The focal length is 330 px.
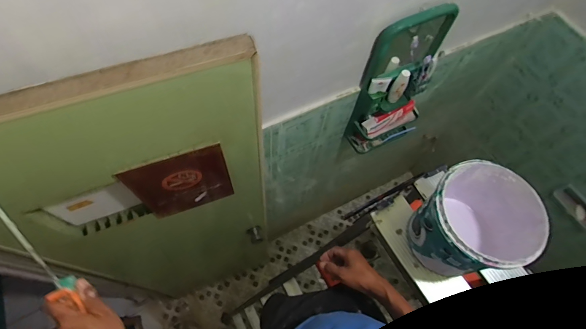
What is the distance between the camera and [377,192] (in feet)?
8.626

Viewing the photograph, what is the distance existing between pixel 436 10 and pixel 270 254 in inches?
74.82

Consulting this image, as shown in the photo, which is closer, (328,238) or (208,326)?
(208,326)

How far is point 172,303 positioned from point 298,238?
963 millimetres

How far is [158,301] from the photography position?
2182mm

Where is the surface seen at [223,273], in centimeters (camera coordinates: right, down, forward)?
(-48.4, 76.4, 232.1)

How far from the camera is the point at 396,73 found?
3.492ft

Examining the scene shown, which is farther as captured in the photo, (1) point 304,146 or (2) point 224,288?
(2) point 224,288

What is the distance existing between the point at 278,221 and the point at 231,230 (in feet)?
1.295

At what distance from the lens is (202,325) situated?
216.6 cm

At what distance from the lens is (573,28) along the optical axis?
1.370 m

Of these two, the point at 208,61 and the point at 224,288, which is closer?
the point at 208,61

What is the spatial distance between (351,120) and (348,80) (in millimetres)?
261

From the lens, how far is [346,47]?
0.901m

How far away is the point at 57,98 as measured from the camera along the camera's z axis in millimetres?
457

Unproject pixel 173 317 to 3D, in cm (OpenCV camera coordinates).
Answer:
(-77.4, 99.6, 216.0)

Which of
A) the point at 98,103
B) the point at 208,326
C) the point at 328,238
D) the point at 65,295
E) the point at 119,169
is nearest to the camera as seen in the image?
the point at 65,295

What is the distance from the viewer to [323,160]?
1541 mm

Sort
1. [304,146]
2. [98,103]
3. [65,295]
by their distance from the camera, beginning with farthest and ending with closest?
[304,146] > [98,103] > [65,295]

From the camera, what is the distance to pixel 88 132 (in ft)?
1.898

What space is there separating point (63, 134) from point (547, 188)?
195.8 centimetres

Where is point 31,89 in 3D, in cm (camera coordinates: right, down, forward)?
(-36.0, -10.4, 45.8)

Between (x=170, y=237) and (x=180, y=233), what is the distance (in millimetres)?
67
